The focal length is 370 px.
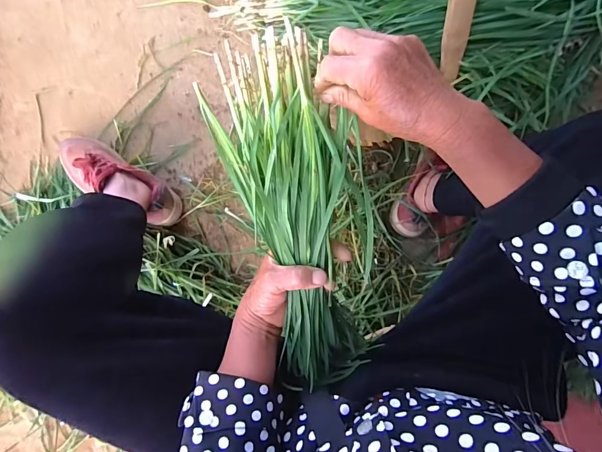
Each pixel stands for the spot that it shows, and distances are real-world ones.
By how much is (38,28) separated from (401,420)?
41.12 inches

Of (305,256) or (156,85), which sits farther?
(156,85)

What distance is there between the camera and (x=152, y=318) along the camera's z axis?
0.458 meters

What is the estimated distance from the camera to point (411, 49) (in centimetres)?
29.9

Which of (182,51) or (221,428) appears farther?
(182,51)

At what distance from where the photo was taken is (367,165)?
0.829m

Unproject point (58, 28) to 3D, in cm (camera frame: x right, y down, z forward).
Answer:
(-54.2, -44.2, 83.1)

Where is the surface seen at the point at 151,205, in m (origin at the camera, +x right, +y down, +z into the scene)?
(-0.288, -0.040, 0.716)

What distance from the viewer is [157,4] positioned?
841 mm

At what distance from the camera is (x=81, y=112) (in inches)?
31.98

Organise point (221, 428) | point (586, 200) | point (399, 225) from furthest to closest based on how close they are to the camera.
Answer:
1. point (399, 225)
2. point (221, 428)
3. point (586, 200)

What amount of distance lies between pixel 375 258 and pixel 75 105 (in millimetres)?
733

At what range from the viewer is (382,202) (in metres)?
0.808

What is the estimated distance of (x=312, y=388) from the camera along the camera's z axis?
1.419ft

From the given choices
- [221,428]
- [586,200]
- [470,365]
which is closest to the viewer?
[586,200]

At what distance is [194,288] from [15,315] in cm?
35.3

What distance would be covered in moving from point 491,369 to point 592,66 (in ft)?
1.546

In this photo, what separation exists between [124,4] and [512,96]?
82.3 centimetres

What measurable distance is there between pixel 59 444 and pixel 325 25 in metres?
0.936

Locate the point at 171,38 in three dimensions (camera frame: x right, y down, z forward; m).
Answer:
(-0.293, -0.425, 0.841)

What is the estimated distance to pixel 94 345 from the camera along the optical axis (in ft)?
1.388

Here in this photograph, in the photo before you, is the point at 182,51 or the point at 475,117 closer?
the point at 475,117

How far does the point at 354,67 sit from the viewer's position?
295 mm
